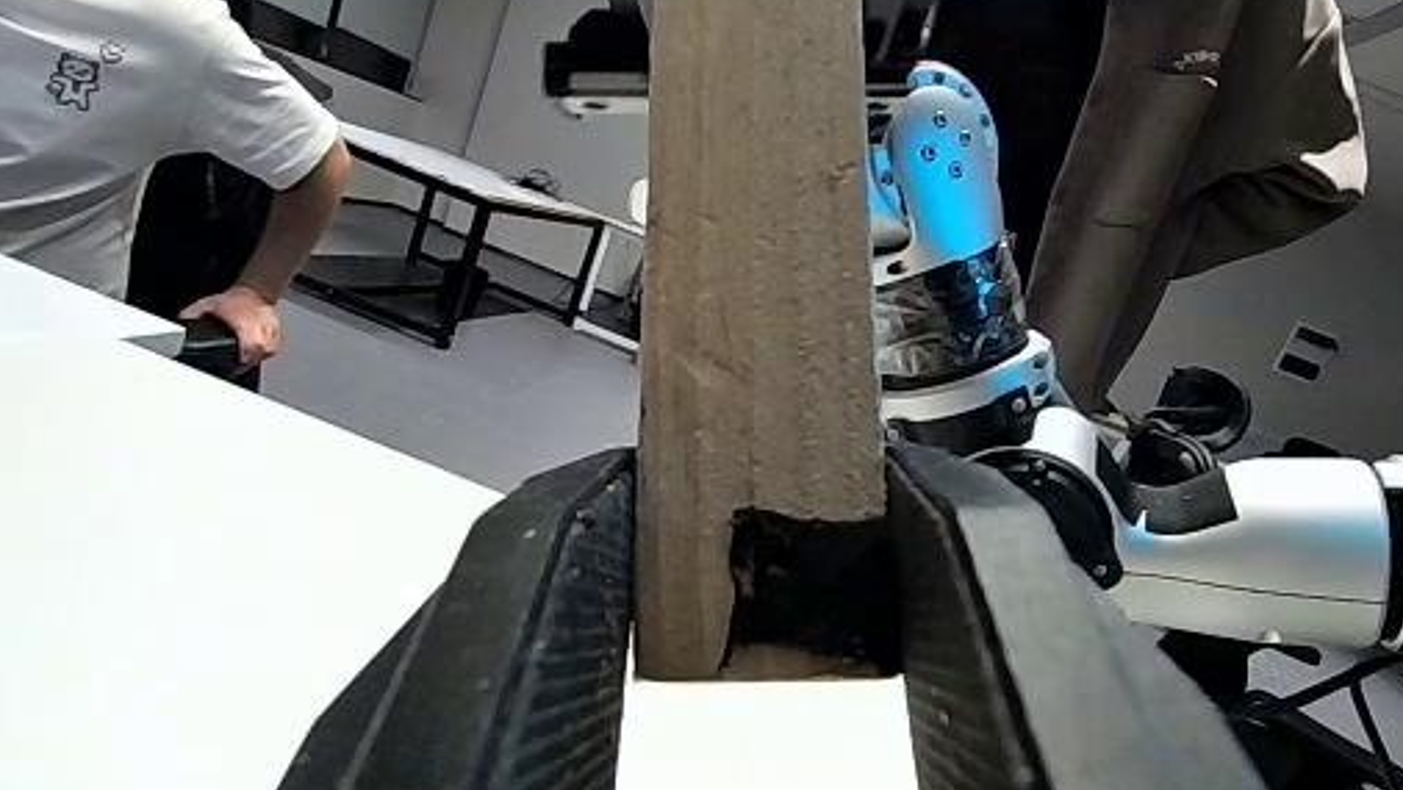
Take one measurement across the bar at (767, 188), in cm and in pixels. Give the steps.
Physical size: about 2.5 cm
Edge pixels: (652, 188), (863, 188)
Apparent size = 863 - 652 = 211 px
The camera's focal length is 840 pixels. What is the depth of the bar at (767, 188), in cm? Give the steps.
Depth = focal length * physical size / apparent size = 840 * 2.5 / 211 = 10.0 cm
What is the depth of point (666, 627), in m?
0.087
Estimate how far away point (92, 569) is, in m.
0.422
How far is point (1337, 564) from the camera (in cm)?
30.5
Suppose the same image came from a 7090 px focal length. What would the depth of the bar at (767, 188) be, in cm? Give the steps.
Depth = focal length * physical size / apparent size = 7090 * 2.5 / 211 = 84.0 cm
